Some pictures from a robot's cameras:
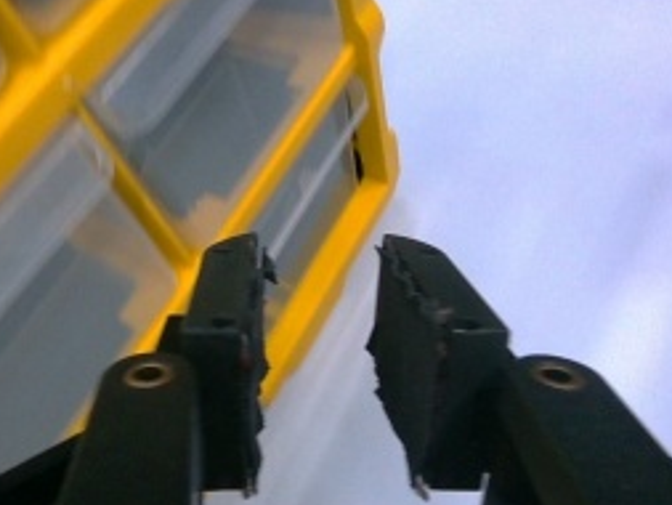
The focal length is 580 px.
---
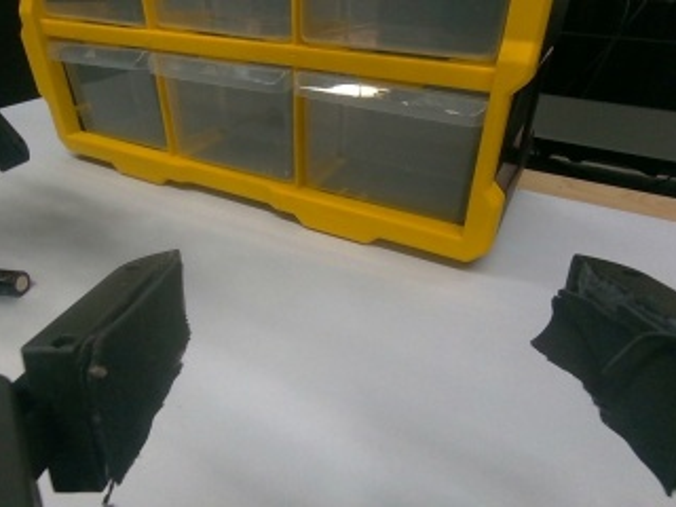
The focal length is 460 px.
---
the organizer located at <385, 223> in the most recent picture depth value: 0.295 m
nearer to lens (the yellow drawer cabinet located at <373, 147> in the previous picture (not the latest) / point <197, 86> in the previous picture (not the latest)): point <197, 86> in the previous picture (not the latest)
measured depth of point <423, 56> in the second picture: 0.247 m
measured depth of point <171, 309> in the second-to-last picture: 0.200 m
